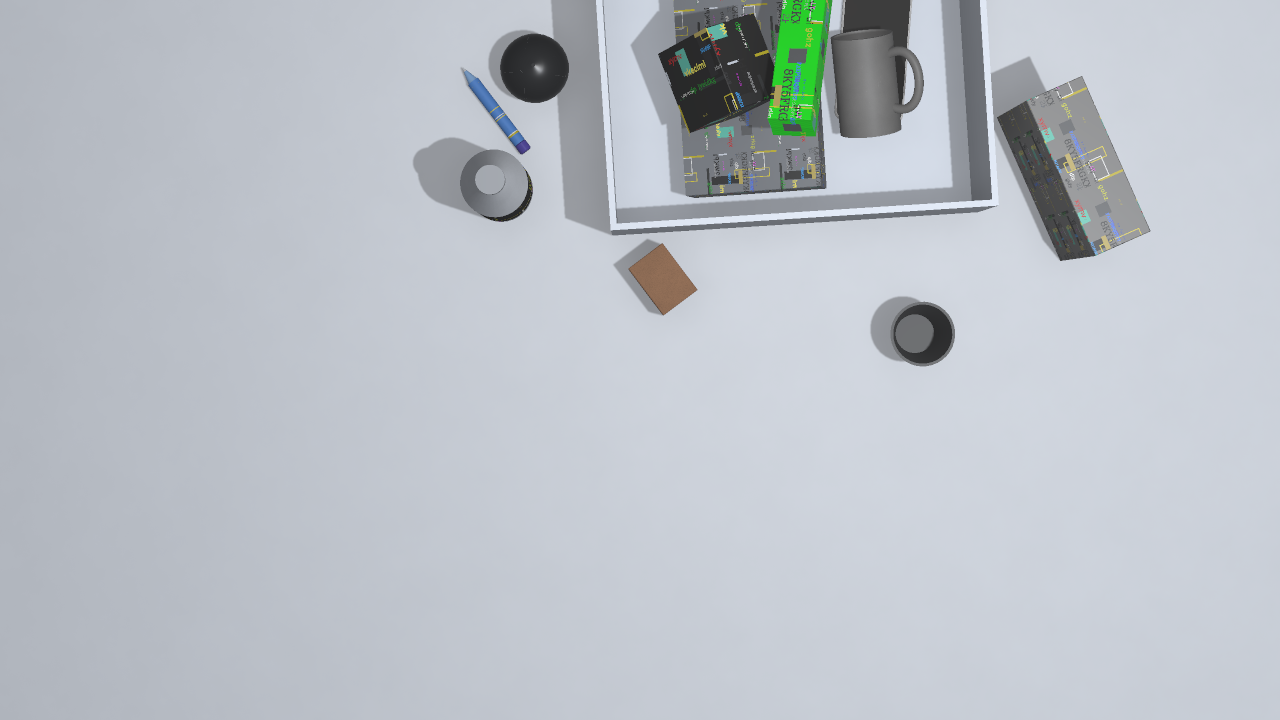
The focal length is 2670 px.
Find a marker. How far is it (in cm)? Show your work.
Pixel: (497, 113)
Opposite edges: (462, 68), (526, 151)
Size in the image = sqrt((526 - 462)**2 + (151 - 68)**2) = 105 px
True size ~ 11.4 cm
Distance = focal length * true size / size in the image = 2670 * 11.4 / 105 = 289.9 cm
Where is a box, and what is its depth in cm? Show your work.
Pixel: (719, 72)
Opposite edges: (672, 91), (768, 54)
Size in the image = sqrt((768 - 672)**2 + (91 - 54)**2) = 103 px
True size ~ 11.1 cm
Distance = focal length * true size / size in the image = 2670 * 11.1 / 103 = 287.7 cm
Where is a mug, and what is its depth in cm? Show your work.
Pixel: (871, 82)
Opposite edges: (874, 29), (884, 134)
Size in the image = sqrt((884 - 874)**2 + (134 - 29)**2) = 105 px
True size ~ 11.2 cm
Distance = focal length * true size / size in the image = 2670 * 11.2 / 105 = 284.8 cm
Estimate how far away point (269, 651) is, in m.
2.921
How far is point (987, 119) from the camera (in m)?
2.743
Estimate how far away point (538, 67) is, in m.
2.838
